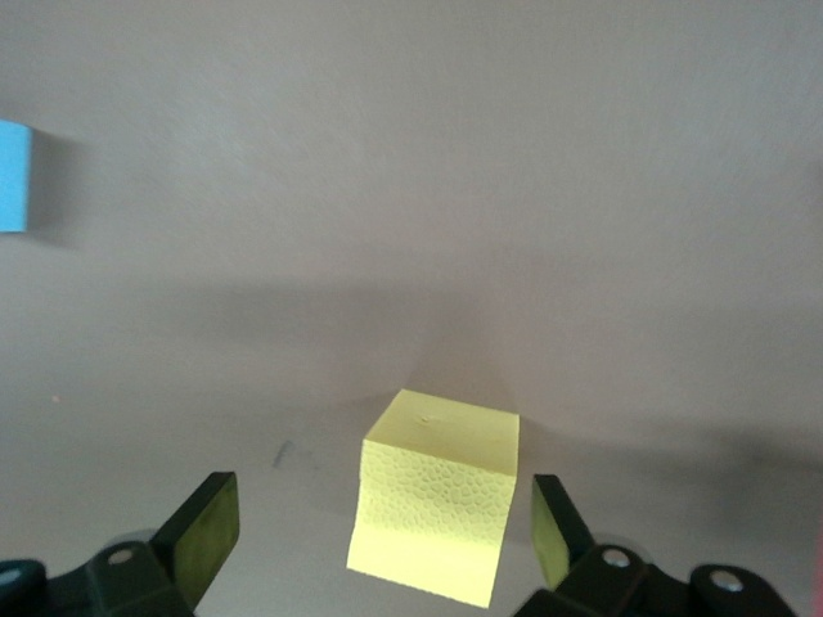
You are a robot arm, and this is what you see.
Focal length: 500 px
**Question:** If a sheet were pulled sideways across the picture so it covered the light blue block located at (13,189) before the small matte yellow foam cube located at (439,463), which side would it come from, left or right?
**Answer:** Left.

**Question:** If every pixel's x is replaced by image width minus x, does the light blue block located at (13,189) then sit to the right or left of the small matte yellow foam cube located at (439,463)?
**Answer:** Right.

